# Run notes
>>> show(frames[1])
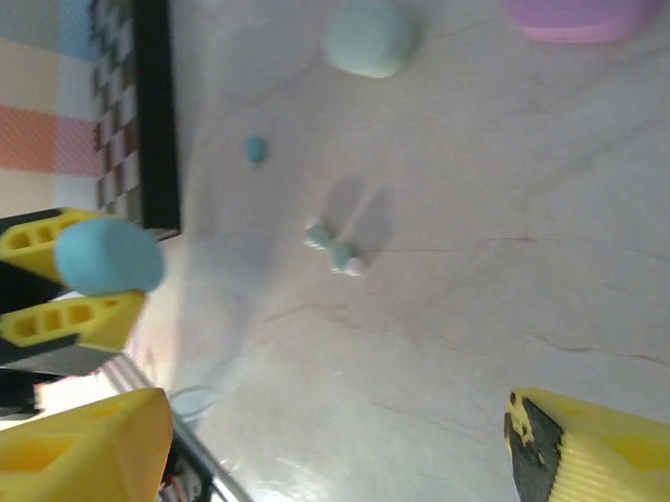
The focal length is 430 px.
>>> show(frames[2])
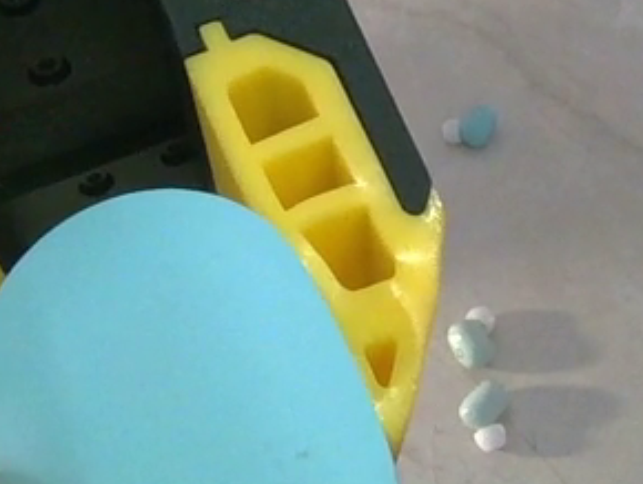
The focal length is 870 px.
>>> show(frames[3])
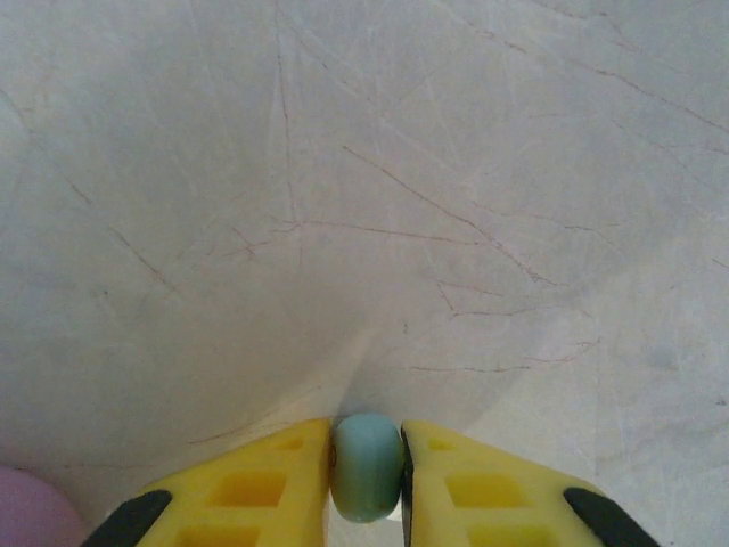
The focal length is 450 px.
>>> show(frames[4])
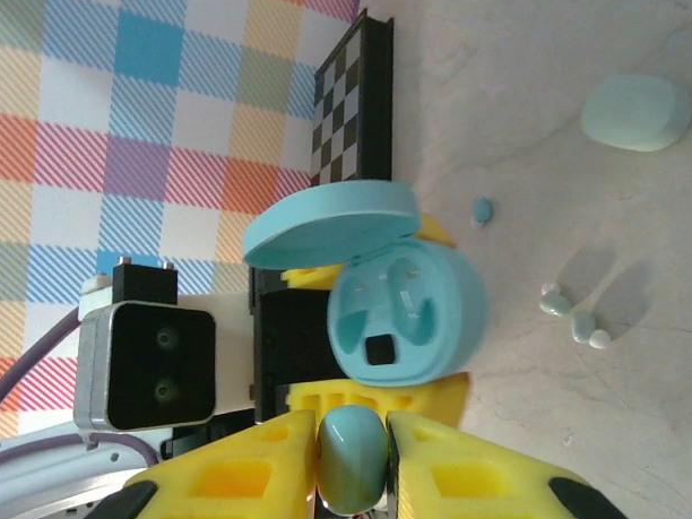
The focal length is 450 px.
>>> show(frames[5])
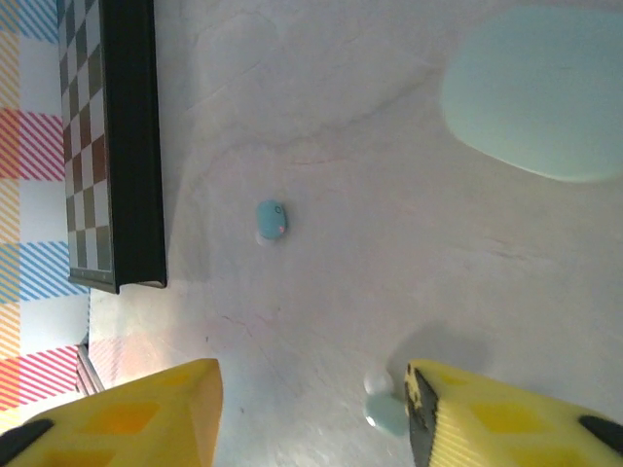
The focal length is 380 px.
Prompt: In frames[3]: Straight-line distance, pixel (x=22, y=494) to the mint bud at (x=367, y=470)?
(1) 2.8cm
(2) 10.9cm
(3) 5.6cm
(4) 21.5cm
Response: 3

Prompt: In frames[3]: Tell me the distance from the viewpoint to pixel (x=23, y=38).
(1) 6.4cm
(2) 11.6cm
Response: 1

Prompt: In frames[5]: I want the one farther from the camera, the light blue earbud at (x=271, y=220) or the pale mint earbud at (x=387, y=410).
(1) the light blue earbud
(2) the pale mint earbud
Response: 1

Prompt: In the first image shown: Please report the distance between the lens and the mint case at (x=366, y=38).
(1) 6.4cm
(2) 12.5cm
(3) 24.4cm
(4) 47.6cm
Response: 3

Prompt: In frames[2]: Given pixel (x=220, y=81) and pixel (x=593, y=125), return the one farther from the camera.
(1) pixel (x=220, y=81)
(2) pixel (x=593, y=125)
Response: 2

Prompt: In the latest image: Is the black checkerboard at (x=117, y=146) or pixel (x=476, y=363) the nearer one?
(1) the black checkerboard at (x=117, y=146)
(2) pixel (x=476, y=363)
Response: 2

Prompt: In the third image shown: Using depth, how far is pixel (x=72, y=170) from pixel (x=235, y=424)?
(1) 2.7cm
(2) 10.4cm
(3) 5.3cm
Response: 3

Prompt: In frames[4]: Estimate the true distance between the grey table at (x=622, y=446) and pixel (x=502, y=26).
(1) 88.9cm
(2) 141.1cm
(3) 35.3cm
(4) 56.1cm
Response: 3

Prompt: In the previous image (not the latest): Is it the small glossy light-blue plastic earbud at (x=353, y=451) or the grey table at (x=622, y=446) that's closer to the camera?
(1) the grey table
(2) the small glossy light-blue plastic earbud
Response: 2

